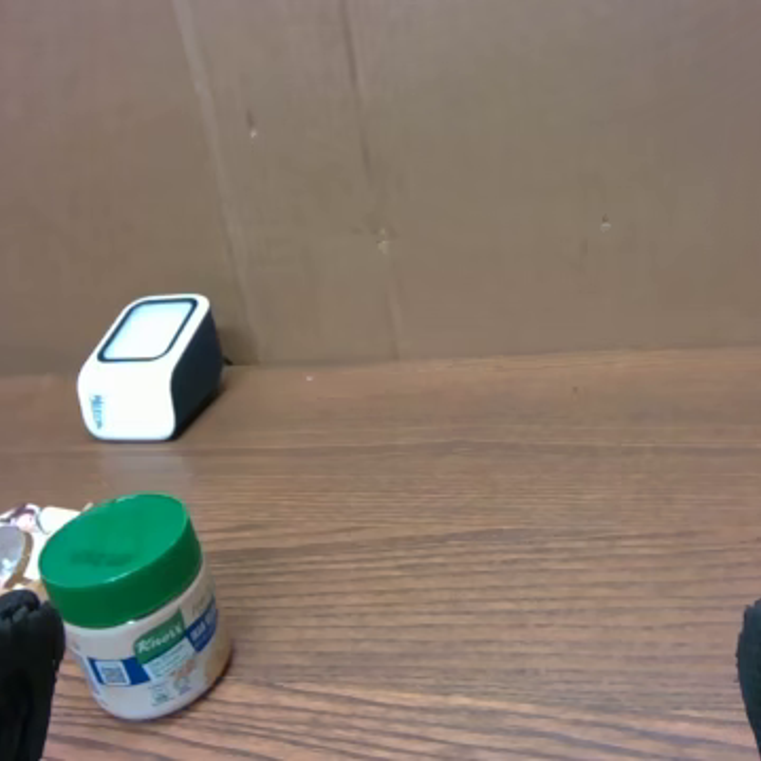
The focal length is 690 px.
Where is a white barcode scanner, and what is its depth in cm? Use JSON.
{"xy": [149, 381], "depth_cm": 55.5}
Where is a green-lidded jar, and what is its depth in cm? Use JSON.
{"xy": [119, 561], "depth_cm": 29.0}
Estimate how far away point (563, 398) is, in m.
0.55
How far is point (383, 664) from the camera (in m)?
0.33
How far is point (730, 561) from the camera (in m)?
0.36
